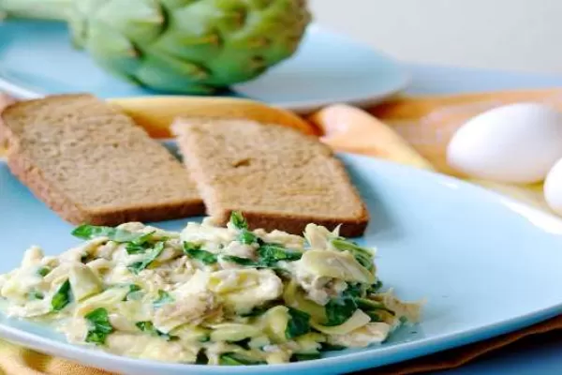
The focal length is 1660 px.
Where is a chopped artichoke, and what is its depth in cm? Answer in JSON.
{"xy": [335, 266], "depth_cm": 65.8}
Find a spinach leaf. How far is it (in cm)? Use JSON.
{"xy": [105, 233], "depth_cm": 70.4}
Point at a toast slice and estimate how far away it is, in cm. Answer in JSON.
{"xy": [268, 176], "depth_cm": 87.5}
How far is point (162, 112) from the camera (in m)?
0.972
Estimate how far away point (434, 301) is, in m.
0.719
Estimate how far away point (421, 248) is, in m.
0.787
